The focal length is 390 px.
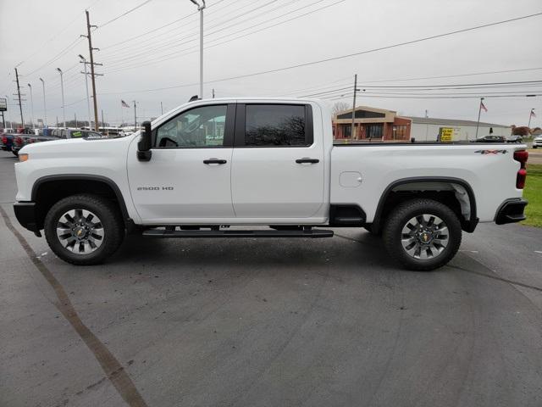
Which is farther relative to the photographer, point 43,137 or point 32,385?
point 43,137

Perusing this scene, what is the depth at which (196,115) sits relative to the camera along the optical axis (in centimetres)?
470

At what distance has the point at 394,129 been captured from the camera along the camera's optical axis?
64562mm

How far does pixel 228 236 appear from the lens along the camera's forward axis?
4.67 meters

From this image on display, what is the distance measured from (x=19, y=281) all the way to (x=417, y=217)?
4.72 m

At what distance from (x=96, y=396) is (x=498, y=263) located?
4948 mm

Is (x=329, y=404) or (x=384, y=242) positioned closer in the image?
(x=329, y=404)

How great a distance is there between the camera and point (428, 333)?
10.9ft

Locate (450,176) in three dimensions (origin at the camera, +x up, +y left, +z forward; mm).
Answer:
(315, -2124, 4555)

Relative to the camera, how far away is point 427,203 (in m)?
4.71

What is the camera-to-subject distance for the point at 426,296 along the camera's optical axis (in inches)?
161

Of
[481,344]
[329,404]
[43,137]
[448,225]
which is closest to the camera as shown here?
[329,404]

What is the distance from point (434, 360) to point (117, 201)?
406 centimetres

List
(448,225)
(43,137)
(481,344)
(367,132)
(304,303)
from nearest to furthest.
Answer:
1. (481,344)
2. (304,303)
3. (448,225)
4. (43,137)
5. (367,132)

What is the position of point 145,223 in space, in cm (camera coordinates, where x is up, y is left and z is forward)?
(-25, 157, 482)

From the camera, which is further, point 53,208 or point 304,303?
point 53,208

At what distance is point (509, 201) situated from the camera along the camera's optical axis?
464cm

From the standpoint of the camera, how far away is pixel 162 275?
4.60 meters

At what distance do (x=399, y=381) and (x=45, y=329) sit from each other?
2.91 meters

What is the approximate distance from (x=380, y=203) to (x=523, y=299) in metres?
1.75

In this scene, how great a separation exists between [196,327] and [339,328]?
1.25m

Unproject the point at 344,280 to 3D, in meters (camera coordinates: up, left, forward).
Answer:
(-0.90, -0.86, 4.53)

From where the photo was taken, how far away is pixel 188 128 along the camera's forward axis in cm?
469
